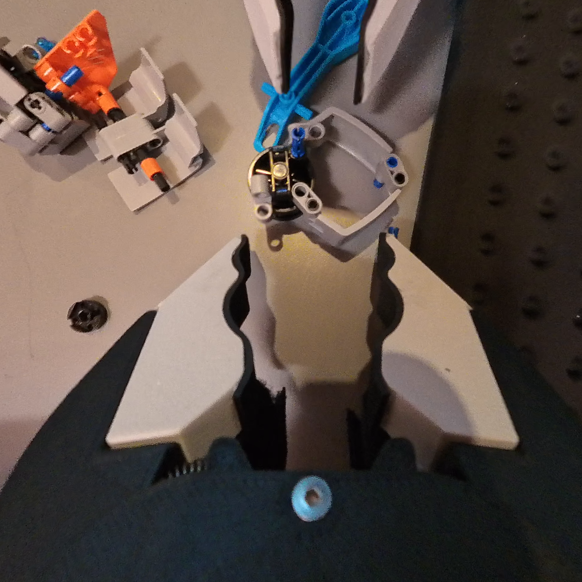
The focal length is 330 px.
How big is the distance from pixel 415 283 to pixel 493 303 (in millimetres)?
62

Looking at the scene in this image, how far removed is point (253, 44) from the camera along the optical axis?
16.7cm

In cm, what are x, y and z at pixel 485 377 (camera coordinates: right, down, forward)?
(4.3, 1.9, 7.0)

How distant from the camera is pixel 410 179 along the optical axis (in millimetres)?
159

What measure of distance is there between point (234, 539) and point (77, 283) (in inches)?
6.40

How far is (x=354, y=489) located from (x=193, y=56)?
203 millimetres

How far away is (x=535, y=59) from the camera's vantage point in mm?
134

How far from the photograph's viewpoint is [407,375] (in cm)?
7.2

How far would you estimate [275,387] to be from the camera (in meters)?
0.163

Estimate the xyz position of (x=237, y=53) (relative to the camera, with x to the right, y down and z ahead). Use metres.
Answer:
(-0.027, -0.125, 0.167)

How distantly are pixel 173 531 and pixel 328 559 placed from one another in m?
0.022

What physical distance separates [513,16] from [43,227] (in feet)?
0.813

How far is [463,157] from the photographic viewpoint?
138 millimetres

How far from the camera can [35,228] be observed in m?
0.175

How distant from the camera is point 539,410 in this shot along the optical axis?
0.208 feet

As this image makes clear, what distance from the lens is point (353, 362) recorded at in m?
0.160

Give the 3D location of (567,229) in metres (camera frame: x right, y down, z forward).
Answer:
(0.122, -0.027, 0.133)
